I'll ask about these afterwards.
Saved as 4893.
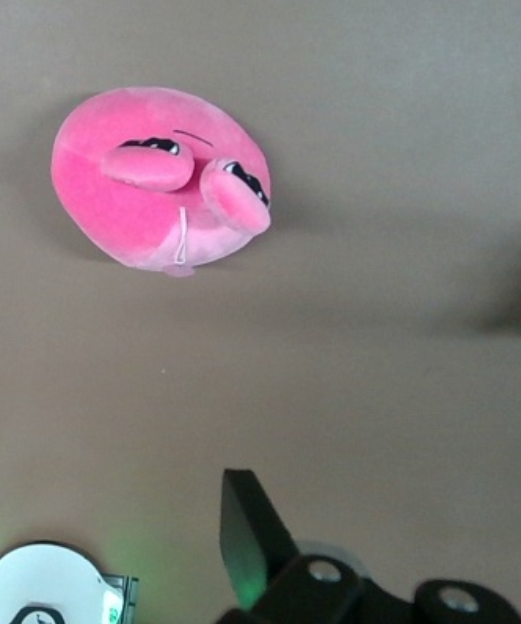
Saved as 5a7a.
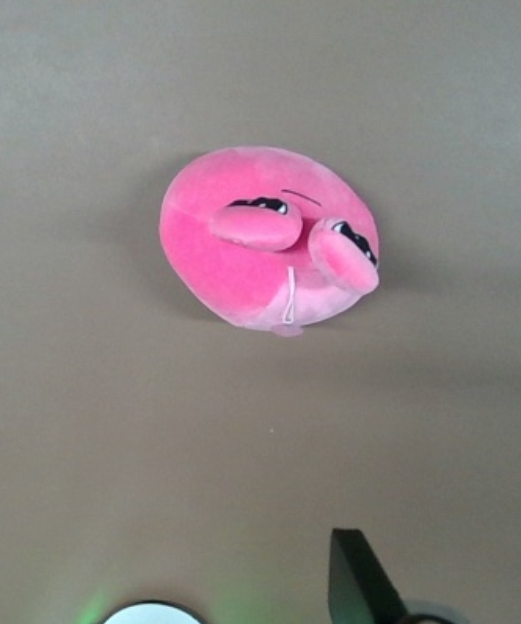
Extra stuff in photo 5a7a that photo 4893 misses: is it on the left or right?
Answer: left
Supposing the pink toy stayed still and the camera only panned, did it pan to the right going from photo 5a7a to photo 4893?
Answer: yes
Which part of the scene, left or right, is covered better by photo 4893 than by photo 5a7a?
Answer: right
